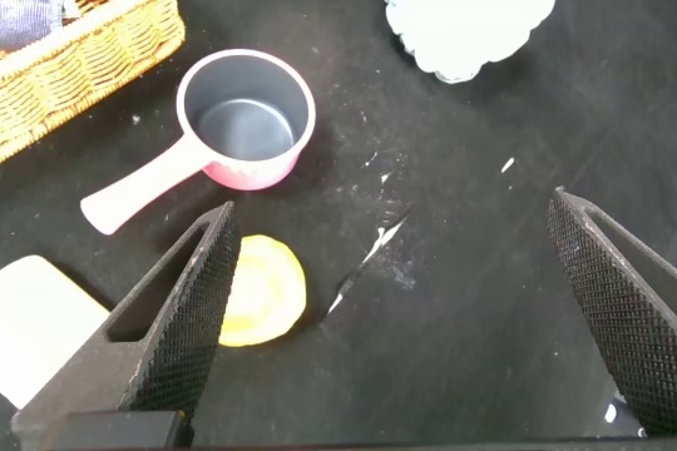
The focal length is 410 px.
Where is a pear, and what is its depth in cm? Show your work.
Location: (262, 291)
Edges: (257, 343), (281, 242)
Apparent size = √((281 − 257)² + (343 − 242)²) = 104 px
Real size ≈ 6.2 cm
Distance from the camera = focal length × real size / apparent size = 410 × 6.2 / 104 = 24.4 cm
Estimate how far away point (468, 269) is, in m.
0.344
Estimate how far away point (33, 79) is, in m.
0.235
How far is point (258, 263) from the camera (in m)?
0.239
